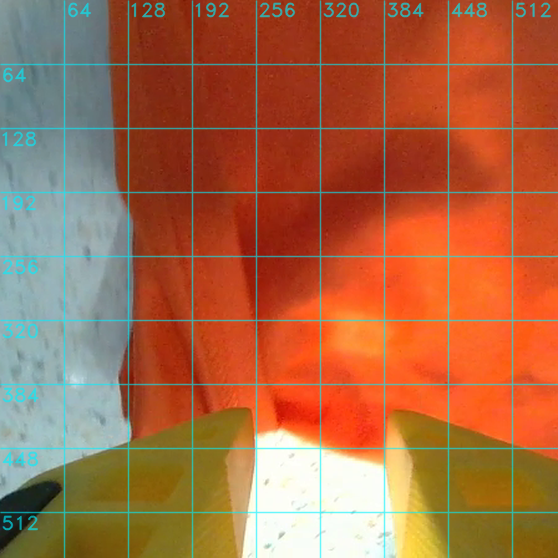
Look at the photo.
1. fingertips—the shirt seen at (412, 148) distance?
4.4 inches.
